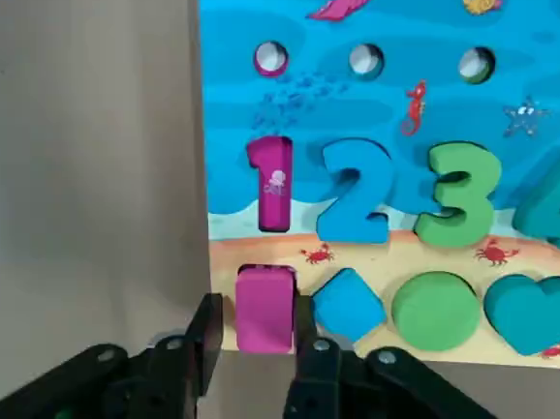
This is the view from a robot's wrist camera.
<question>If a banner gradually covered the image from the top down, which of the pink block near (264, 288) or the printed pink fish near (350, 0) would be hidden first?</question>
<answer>the printed pink fish</answer>
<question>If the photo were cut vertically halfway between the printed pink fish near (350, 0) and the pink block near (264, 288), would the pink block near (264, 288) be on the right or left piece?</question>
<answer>left</answer>
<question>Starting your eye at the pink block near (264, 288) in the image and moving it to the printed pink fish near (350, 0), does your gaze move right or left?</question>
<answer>right</answer>
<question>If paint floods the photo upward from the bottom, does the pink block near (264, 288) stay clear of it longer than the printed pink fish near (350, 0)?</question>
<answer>no</answer>
